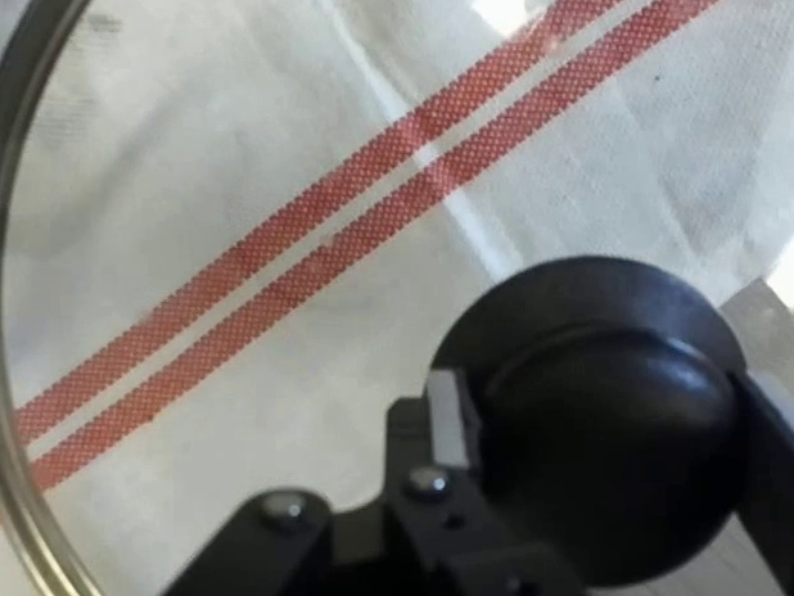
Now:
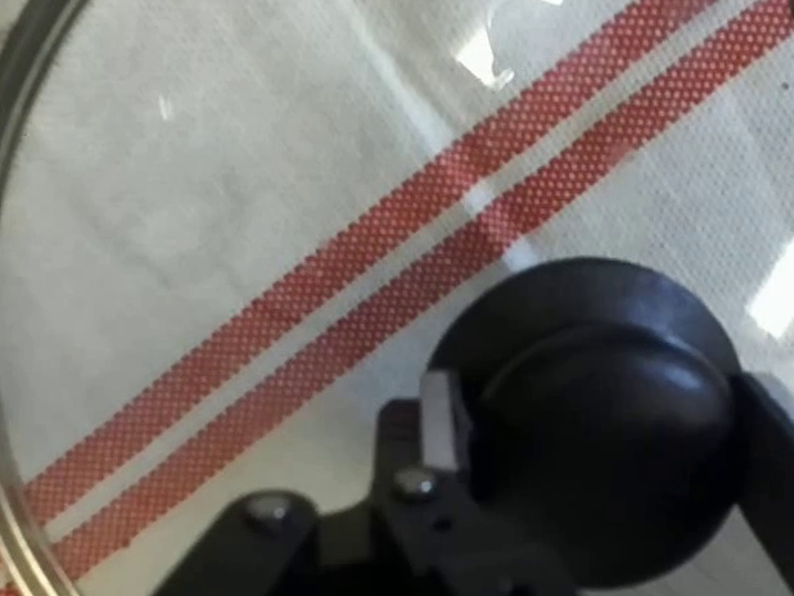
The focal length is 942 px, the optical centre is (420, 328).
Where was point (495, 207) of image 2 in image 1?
[439, 164]
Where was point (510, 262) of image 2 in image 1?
[450, 207]
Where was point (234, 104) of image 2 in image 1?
[245, 79]
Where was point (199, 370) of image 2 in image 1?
[211, 282]
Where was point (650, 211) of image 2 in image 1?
[556, 169]
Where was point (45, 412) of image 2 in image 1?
[93, 311]
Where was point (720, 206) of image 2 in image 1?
[609, 166]
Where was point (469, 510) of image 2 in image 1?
on the gripper
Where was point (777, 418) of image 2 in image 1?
on the gripper
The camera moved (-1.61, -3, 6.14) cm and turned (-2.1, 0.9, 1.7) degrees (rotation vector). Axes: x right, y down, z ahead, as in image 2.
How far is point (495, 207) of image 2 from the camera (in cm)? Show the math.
Same point in image 1: (439, 164)
Lens distortion: small
With the camera's turn undone = (439, 164) rotated by (2.1, -0.9, -1.7) degrees = (419, 128)
Shift in y = 128 − 207 = -79 px
Pixels from centre = 128 − 328 = -200 px
Depth = (focal length × move down − pixels from centre × move ahead) / shift = (942 × (-3) − (-200) × 6.14) / (-79) = (-2826 − (-1228)) / (-79) = -1598 / (-79) = 20.2 cm
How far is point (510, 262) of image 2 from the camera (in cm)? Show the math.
Same point in image 1: (450, 207)
Lens distortion: small
With the camera's turn undone = (450, 207) rotated by (2.1, -0.9, -1.7) degrees = (431, 171)
Shift in y = 171 − 262 = -91 px
Pixels from centre = 171 − 328 = -157 px
Depth = (focal length × move down − pixels from centre × move ahead) / shift = (942 × (-3) − (-157) × 6.14) / (-91) = (-2826 − (-963.98)) / (-91) = -1862.02 / (-91) = 20.5 cm
